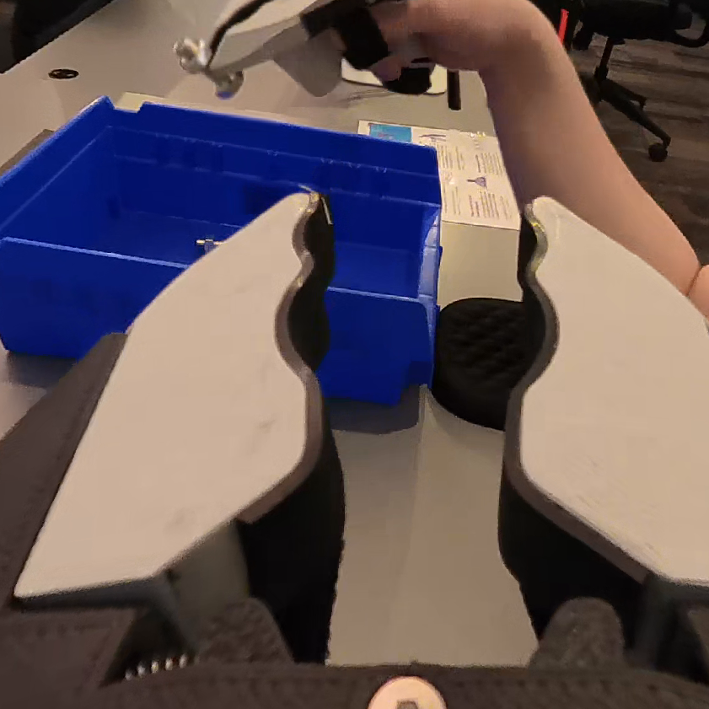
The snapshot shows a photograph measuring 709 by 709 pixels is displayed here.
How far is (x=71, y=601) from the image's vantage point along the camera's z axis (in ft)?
0.229

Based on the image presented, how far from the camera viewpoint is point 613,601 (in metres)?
0.067

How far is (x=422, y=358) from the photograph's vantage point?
1.428 ft

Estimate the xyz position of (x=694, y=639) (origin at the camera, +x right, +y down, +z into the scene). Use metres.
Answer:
(0.030, 0.024, 0.061)

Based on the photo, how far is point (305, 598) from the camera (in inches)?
14.74

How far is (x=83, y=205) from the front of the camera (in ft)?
1.813

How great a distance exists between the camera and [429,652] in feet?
1.191

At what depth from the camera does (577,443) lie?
0.076 meters

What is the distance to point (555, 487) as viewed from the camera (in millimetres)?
73

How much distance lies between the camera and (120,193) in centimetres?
60.5

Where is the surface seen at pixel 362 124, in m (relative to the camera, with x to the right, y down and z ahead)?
(0.014, -0.293, 0.815)
